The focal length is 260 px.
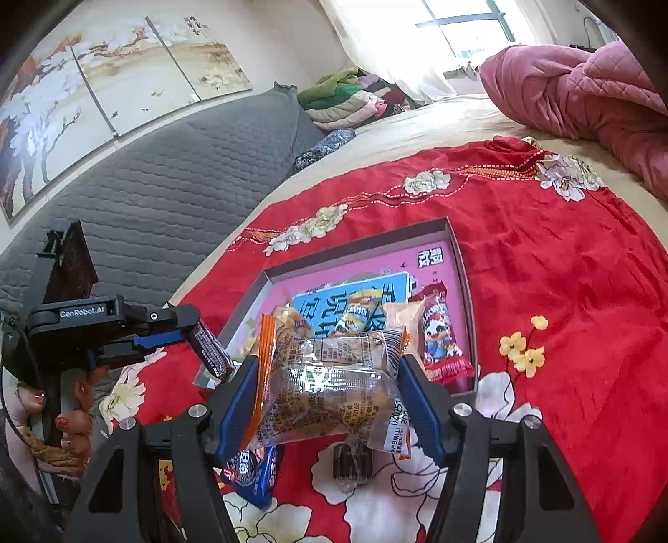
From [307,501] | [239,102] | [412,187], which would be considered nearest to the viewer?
[307,501]

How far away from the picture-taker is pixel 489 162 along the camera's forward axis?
1.146 ft

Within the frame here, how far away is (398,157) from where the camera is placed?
24.59 inches

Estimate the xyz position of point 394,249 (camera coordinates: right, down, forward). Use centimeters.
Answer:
(8.4, -5.7, 32.8)

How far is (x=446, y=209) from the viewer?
33.2cm

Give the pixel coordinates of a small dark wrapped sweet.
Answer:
(353,462)

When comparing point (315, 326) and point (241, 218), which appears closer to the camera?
point (315, 326)

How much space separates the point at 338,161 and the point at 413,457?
1009 millimetres

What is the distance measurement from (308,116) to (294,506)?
79.08 inches

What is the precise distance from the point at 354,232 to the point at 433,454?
378 mm

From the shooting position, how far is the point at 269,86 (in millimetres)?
1519

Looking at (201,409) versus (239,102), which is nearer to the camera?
(201,409)

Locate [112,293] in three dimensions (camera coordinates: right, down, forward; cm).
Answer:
(-63.2, 0.4, 54.3)

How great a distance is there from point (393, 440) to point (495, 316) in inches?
6.05

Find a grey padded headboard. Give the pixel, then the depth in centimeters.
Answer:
(166, 183), 72.8 centimeters

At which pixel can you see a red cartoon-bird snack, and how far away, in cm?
(440,338), 16.7 cm

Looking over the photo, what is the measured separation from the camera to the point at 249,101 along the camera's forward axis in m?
1.149

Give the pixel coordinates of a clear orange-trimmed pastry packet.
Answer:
(329, 393)

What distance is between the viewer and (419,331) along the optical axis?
192 mm

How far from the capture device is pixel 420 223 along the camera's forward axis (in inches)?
11.64

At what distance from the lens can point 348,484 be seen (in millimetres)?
146
